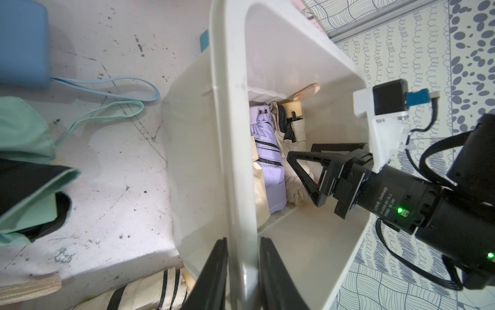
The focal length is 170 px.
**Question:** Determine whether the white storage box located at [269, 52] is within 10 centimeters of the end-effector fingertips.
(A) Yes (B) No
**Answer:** (B)

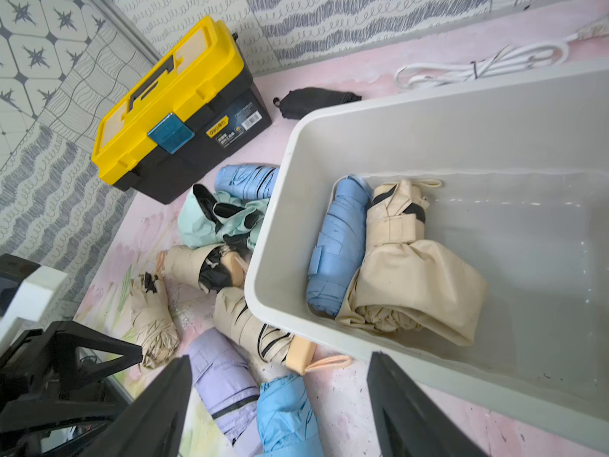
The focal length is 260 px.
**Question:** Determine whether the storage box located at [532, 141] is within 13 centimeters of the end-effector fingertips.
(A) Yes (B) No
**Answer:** (B)

